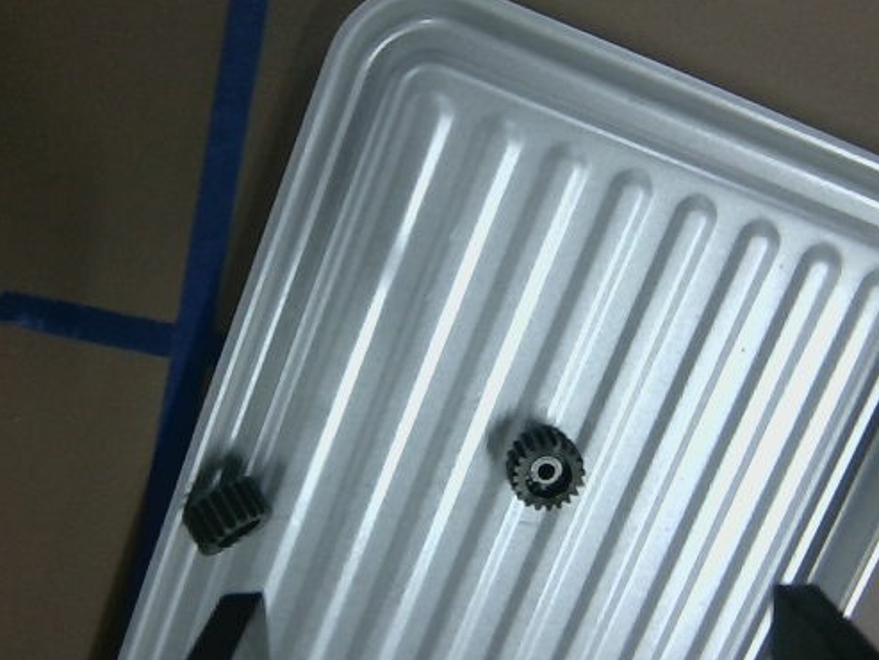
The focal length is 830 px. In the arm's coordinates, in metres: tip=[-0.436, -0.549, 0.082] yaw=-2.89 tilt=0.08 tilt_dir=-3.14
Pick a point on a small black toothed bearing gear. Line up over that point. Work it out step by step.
Small black toothed bearing gear: pixel (546, 464)
Where the gripper would land: (472, 469)
Error right in the image ≈ 0.020 m
Error up in the image ≈ 0.003 m
Image right, in the arm's axes = (cos(yaw), sin(yaw)) = (cos(-2.89), sin(-2.89)) = (-0.969, -0.249)
Image up, in the arm's axes = (-sin(yaw), cos(yaw)) = (0.249, -0.969)
Move = error right × image right + error up × image up = 0.020 × (-0.969, -0.249) + 0.003 × (0.249, -0.969) = (-0.019, -0.008) m
New position = tip + move = (-0.436, -0.549) + (-0.019, -0.008) = (-0.455, -0.557) m
Distance to move = √((-0.019)² + (-0.008)²) = 0.021 m
Lined up to begin with (within 0.02 m)? 0.021 ≥ 0.02, so no
